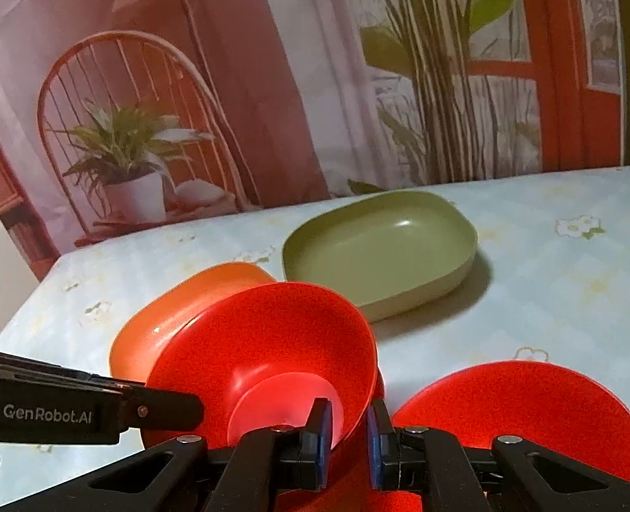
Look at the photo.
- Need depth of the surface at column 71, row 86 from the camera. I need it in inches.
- 23.5 inches
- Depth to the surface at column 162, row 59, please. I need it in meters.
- 0.537 meters
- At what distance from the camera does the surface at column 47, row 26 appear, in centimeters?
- 53.3 centimeters
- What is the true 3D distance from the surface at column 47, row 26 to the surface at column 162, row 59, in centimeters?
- 25.6 centimeters
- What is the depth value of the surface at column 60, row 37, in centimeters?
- 54.2 centimeters
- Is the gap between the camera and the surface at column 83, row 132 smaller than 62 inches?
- yes
